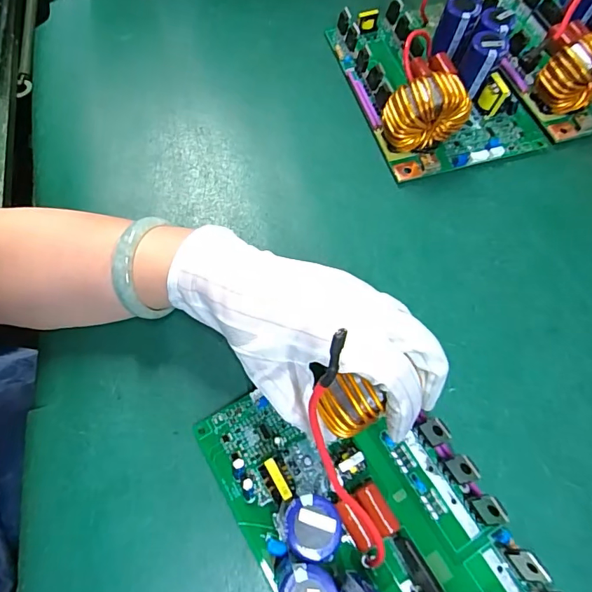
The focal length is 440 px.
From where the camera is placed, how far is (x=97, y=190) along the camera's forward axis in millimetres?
365

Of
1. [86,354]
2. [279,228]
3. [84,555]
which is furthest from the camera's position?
[279,228]

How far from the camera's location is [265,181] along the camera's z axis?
0.383 metres

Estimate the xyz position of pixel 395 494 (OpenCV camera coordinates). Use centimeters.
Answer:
(6.0, 12.2, 30.2)

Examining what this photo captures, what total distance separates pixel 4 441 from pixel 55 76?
1.161 ft

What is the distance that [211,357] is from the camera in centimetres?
32.4

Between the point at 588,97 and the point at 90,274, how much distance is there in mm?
433

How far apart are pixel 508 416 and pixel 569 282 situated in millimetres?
119

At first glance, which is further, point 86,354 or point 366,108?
point 366,108

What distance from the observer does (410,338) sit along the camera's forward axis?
0.261 meters

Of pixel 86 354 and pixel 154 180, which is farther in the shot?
pixel 154 180

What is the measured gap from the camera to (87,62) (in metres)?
0.415

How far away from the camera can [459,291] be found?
1.177 feet

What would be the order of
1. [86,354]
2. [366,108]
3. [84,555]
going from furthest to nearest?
[366,108] → [86,354] → [84,555]

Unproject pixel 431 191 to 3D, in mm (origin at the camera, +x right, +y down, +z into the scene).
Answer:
(114, -91, 389)

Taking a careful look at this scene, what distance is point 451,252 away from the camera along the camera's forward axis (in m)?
0.371

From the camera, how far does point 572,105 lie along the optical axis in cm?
39.7

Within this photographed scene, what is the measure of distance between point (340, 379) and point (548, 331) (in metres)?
0.178

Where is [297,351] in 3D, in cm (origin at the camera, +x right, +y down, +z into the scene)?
(-0.1, 3.0, 25.3)

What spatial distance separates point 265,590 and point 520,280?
28.0cm

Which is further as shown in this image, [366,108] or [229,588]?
[366,108]

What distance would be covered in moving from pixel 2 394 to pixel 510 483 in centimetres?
43.3

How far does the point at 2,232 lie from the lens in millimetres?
293
